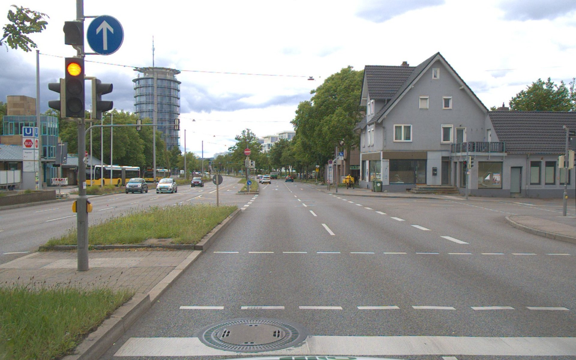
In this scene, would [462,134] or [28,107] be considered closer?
[462,134]

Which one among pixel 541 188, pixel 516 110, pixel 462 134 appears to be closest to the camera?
pixel 541 188

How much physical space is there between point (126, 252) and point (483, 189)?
3603 centimetres

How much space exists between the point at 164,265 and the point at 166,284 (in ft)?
4.98

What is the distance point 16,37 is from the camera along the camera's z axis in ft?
11.4

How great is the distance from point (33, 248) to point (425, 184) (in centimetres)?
3820

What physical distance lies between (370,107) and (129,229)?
135 feet

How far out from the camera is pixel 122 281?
22.3 feet

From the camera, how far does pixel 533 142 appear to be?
134 ft

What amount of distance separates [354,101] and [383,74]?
1133 centimetres

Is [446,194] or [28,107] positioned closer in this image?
[446,194]

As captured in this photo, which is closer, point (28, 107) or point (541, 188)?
point (541, 188)

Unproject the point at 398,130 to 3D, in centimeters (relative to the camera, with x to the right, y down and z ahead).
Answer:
(963, -407, 4420)

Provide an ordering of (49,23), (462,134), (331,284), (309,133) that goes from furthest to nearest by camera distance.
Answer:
1. (309,133)
2. (462,134)
3. (331,284)
4. (49,23)

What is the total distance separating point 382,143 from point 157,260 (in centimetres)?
3731

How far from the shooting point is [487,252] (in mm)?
10145

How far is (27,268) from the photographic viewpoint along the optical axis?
25.7 feet

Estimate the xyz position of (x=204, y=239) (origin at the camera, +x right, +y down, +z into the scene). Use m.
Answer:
(-1.91, 1.29, 10.44)

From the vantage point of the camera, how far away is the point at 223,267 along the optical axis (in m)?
8.12

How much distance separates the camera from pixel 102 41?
24.7 feet

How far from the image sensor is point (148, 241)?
33.5ft

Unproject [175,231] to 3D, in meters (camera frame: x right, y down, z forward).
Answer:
(-2.61, 1.16, 10.79)

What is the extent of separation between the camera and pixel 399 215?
64.5 ft
